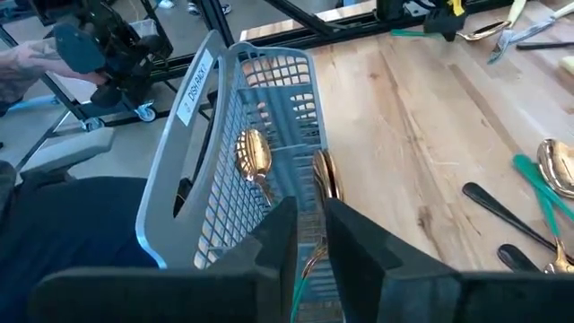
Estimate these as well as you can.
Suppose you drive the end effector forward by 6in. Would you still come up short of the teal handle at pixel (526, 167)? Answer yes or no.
yes
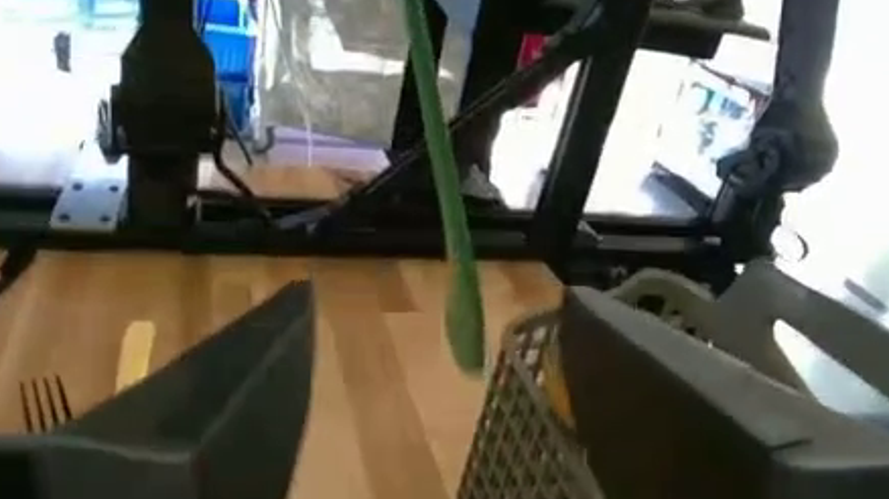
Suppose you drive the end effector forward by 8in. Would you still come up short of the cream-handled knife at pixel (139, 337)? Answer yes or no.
yes
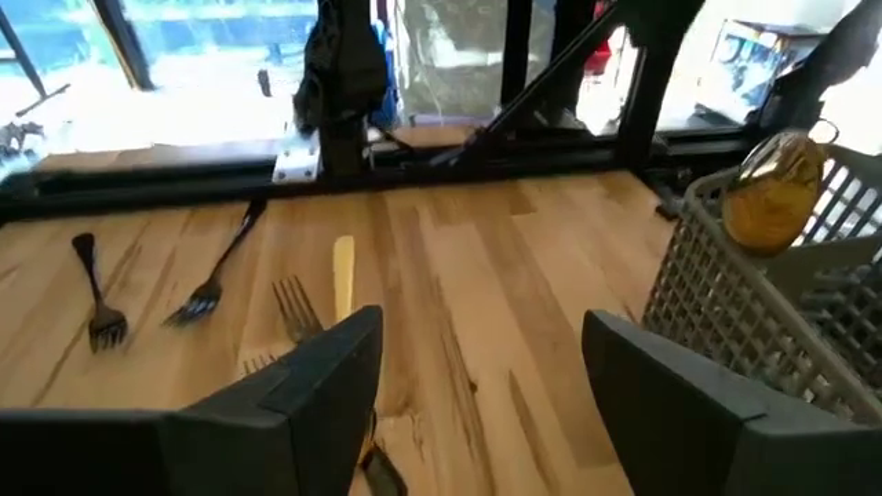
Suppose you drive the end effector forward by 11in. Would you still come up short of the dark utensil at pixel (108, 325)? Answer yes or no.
no
